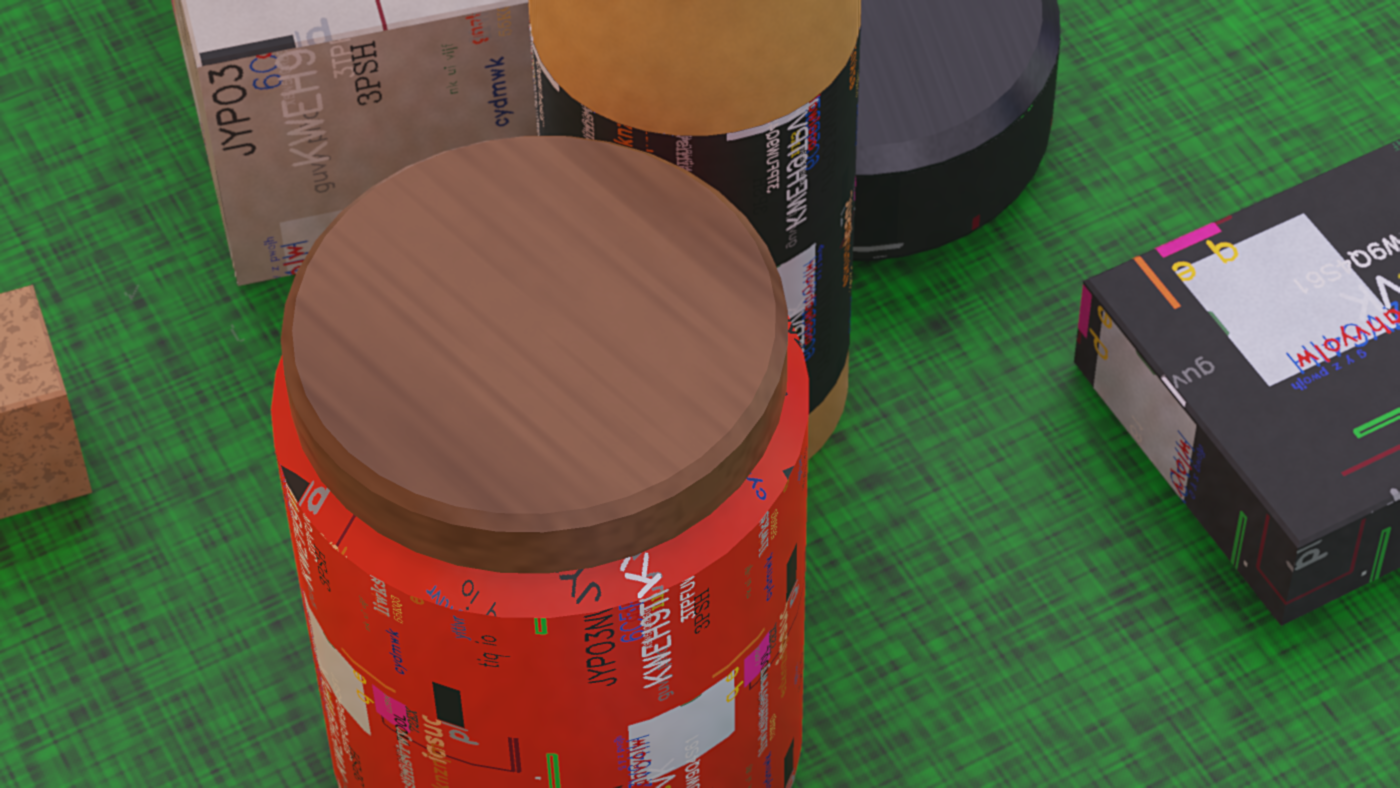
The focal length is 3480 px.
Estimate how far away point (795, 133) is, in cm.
60.5
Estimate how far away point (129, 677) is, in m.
0.66
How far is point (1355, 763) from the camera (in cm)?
64.2
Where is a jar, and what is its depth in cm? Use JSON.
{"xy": [548, 477], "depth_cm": 52.8}
